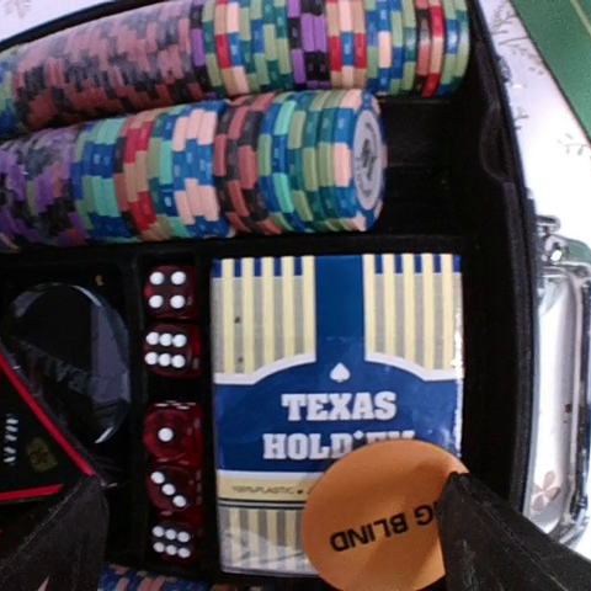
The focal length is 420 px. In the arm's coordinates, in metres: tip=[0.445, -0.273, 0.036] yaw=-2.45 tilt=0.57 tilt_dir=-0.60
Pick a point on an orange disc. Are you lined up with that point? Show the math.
Orange disc: pixel (368, 522)
Where the gripper would land: (278, 489)
Offset right in the image ≈ 0.024 m
Offset up in the image ≈ -0.008 m
Image right, in the arm's axes = (cos(yaw), sin(yaw)) = (cos(-2.45), sin(-2.45)) = (-0.770, -0.638)
Image up, in the arm's axes = (-sin(yaw), cos(yaw)) = (0.638, -0.770)
Move = offset right · image right + offset up · image up = 0.024 · (-0.770, -0.638) + (-0.008) · (0.638, -0.770) = (-0.024, -0.009) m
Goal = tip + move = (0.445, -0.273) + (-0.024, -0.009) = (0.421, -0.282) m
Distance to move = √((-0.024)² + (-0.009)²) = 0.026 m
Lined up (within 0.02 m)? 0.026 ≥ 0.02, so no
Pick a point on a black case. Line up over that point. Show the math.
Black case: pixel (456, 193)
Where the gripper would land: (278, 489)
Offset right in the image ≈ 0.053 m
Offset up in the image ≈ 0.082 m
Image right, in the arm's axes = (cos(yaw), sin(yaw)) = (cos(-2.45), sin(-2.45)) = (-0.770, -0.638)
Image up, in the arm's axes = (-sin(yaw), cos(yaw)) = (0.638, -0.770)
Move = offset right · image right + offset up · image up = 0.053 · (-0.770, -0.638) + 0.082 · (0.638, -0.770) = (0.012, -0.097) m
Goal = tip + move = (0.445, -0.273) + (0.012, -0.097) = (0.457, -0.370) m
Distance to move = √(0.012² + (-0.097)²) = 0.098 m
Lined up already (within 0.02 m)? 0.098 ≥ 0.02, so no
